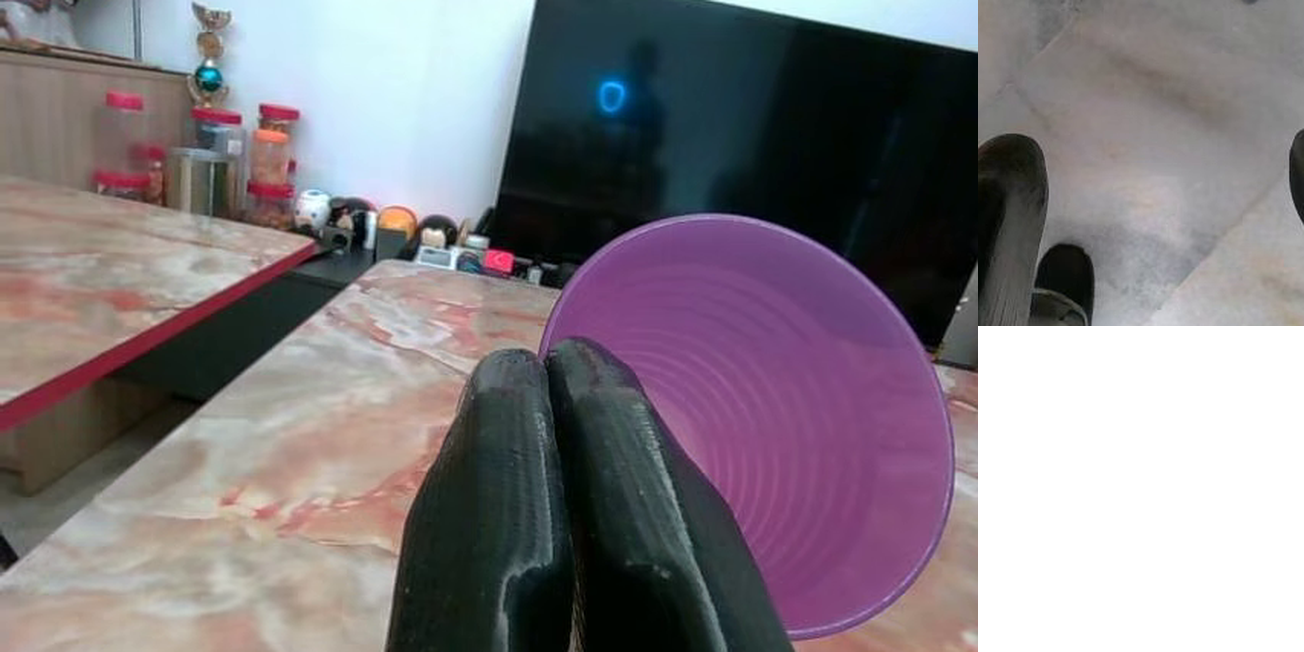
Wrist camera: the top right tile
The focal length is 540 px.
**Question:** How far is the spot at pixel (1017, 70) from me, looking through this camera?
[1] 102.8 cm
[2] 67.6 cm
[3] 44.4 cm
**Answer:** 2

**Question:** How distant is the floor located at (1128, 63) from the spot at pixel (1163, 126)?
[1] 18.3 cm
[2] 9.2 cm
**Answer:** 2

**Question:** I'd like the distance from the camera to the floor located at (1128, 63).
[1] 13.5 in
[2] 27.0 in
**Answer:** 2

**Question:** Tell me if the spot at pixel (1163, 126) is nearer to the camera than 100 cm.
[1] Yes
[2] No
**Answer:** 1

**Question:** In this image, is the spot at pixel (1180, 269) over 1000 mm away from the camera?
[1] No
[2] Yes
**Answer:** 1

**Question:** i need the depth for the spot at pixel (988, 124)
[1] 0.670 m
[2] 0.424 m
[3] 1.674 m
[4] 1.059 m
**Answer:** 1

